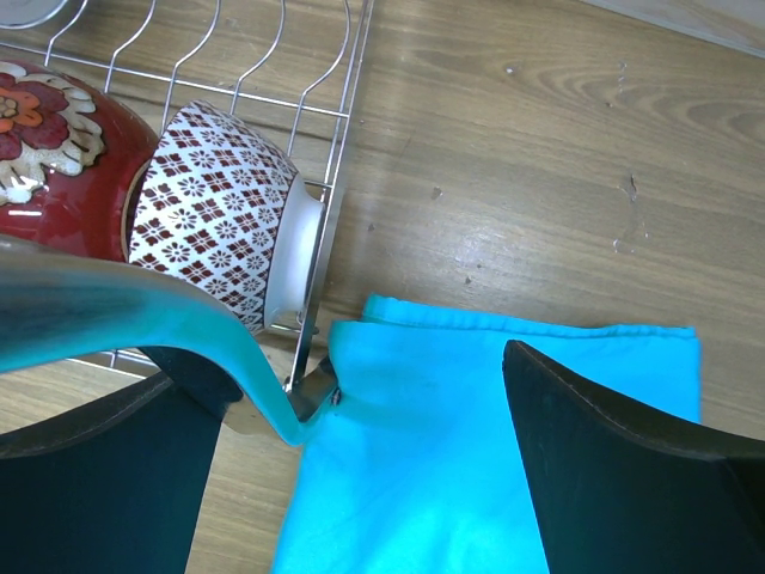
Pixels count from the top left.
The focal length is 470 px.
Which way, up or down in the image, would the teal cloth at x=412, y=484 have to slide to end up at the cup?
up

To place the cup at the teal cloth at x=412, y=484, which direction across the image would it travel, left or right?
right

The cup is where the teal cloth at x=412, y=484 needs to go. Does it have to move closer to the camera or farther from the camera?
closer

